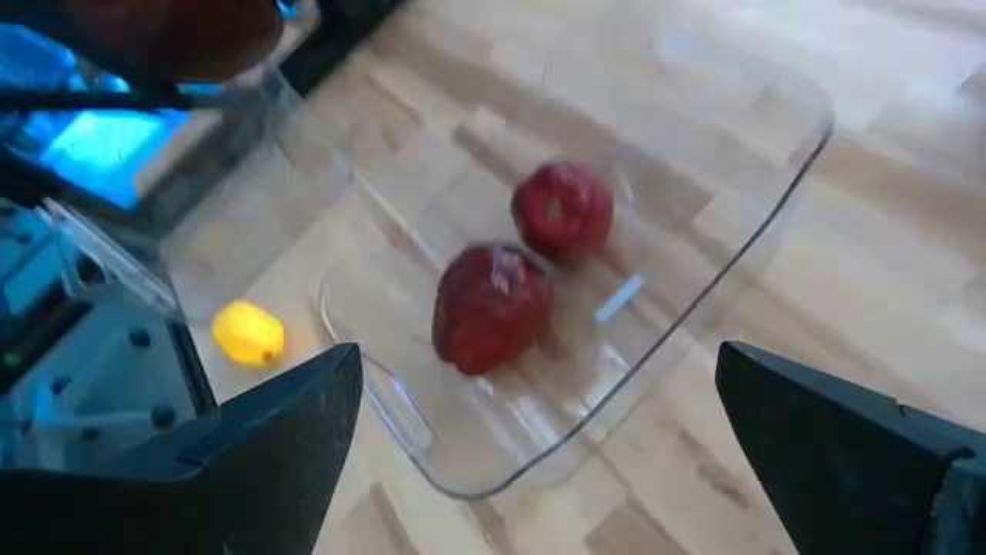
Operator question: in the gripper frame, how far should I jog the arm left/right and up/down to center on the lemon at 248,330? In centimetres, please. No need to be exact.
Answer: Left 22 centimetres and down 13 centimetres
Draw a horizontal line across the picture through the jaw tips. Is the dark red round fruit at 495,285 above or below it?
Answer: Above
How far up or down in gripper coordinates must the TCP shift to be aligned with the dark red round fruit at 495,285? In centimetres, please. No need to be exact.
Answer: Down 5 centimetres
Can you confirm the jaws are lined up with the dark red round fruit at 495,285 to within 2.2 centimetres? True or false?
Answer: False
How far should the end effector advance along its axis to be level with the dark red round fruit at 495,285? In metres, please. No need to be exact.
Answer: 0.18 metres
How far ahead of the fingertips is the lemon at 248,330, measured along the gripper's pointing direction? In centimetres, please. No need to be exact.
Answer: 27 centimetres
